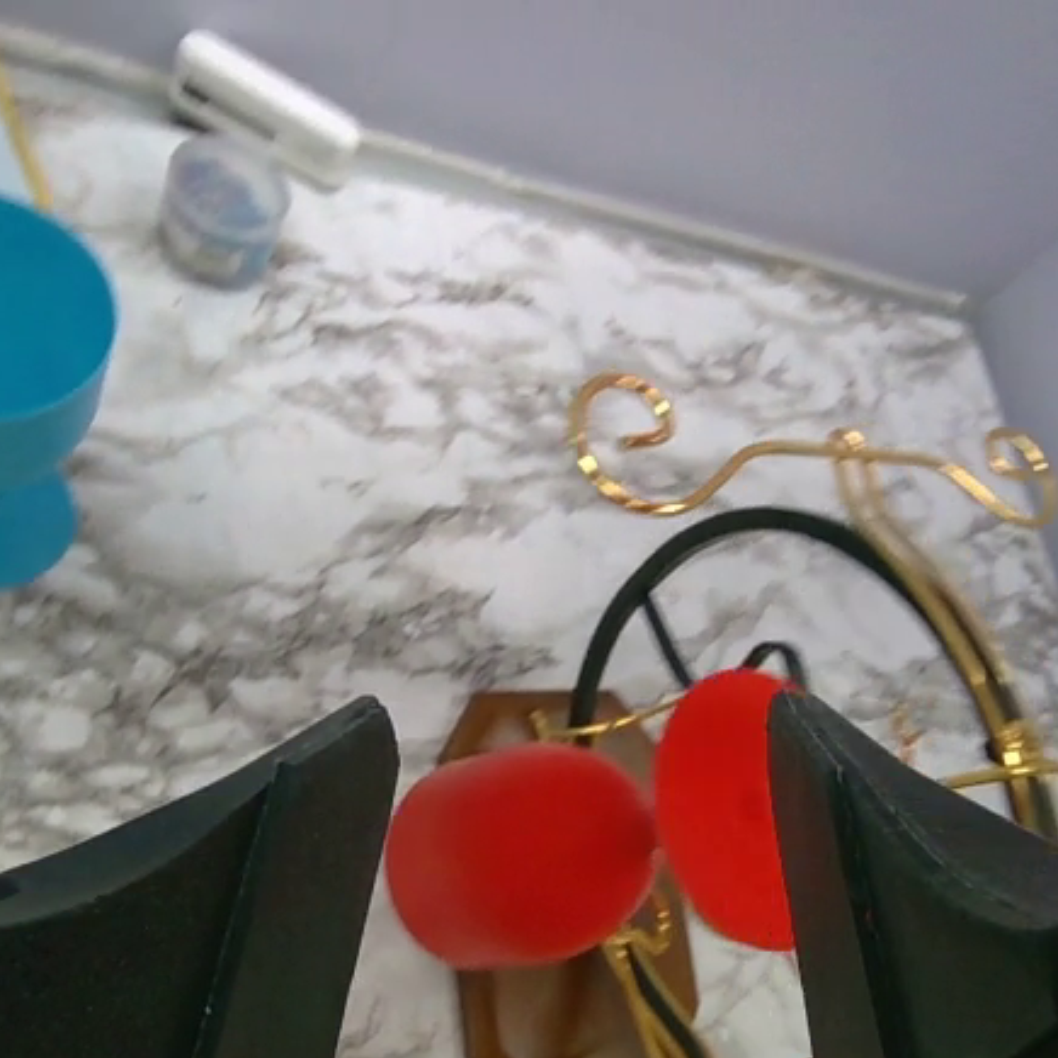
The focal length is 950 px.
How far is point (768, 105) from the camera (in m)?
0.68
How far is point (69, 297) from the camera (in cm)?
32.6
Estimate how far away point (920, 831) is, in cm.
8.8
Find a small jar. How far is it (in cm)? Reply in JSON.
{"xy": [224, 192], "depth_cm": 48.8}
